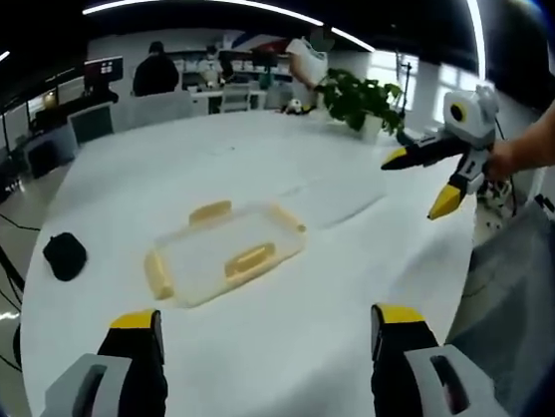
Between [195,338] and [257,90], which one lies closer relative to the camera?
[195,338]

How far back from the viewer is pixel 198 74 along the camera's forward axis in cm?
339.5

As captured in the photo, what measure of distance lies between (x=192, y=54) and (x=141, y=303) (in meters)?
4.636

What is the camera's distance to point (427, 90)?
3.169 metres

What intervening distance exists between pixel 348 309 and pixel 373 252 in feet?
0.333

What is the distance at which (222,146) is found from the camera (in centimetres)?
55.9

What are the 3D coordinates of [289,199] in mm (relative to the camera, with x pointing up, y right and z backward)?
(16, 20, -356)

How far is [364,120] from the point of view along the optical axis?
28.93 inches

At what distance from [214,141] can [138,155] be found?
23.6cm

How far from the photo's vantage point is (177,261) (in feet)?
0.726

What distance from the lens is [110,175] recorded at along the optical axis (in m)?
0.387

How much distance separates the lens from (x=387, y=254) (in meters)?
0.262

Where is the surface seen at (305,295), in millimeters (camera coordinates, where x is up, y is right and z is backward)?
(-90, 29, -204)

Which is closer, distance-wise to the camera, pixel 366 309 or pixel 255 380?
pixel 255 380

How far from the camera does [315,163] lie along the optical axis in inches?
19.95

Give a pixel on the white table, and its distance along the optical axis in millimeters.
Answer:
(242,371), 133 millimeters

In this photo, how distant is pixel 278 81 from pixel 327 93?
4.057m

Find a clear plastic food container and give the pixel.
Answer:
(227, 253)

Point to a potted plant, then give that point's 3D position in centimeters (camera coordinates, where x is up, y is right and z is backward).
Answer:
(362, 97), at (41.5, 32.1, -67.0)

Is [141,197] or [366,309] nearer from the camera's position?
[366,309]
